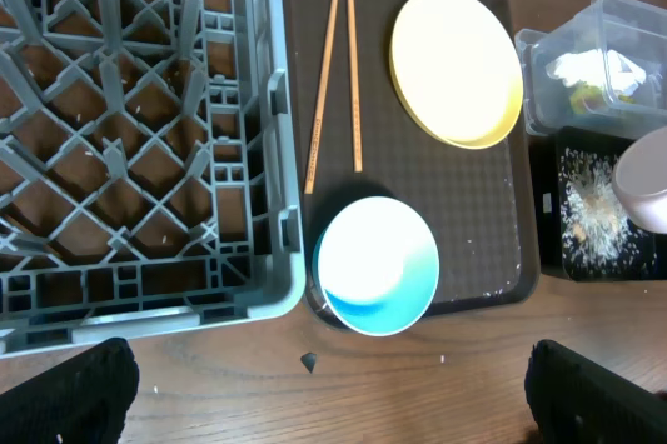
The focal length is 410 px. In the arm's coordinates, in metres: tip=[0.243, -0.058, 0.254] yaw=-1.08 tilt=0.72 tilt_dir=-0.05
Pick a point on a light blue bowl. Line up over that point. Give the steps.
Light blue bowl: at (377, 258)
Where the gripper would land: (206, 309)
Error right in the image ≈ 0.169 m
Error up in the image ≈ 0.041 m
Image right, in the arm's axes = (cos(yaw), sin(yaw)) = (cos(-1.08), sin(-1.08)) = (0.471, -0.882)
Image up, in the arm's axes = (-sin(yaw), cos(yaw)) = (0.882, 0.471)
Move = error right × image right + error up × image up = 0.169 × (0.471, -0.882) + 0.041 × (0.882, 0.471) = (0.116, -0.130) m
Goal = tip + move = (0.243, -0.058) + (0.116, -0.130) = (0.359, -0.188) m
Distance to move = √(0.116² + (-0.130)²) = 0.174 m
Already lined up (within 0.02 m)? 0.174 ≥ 0.02, so no
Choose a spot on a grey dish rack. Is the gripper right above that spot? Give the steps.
Grey dish rack: at (60, 300)
Where the gripper would land: (206, 309)
Error right in the image ≈ -0.092 m
Error up in the image ≈ 0.002 m
Image right, in the arm's axes = (cos(yaw), sin(yaw)) = (cos(-1.08), sin(-1.08)) = (0.471, -0.882)
Image up, in the arm's axes = (-sin(yaw), cos(yaw)) = (0.882, 0.471)
Move = error right × image right + error up × image up = -0.092 × (0.471, -0.882) + 0.002 × (0.882, 0.471) = (-0.042, 0.082) m
Goal = tip + move = (0.243, -0.058) + (-0.042, 0.082) = (0.201, 0.024) m
Distance to move = √((-0.042)² + 0.082²) = 0.092 m
Lined up (within 0.02 m)? 0.092 ≥ 0.02, so no
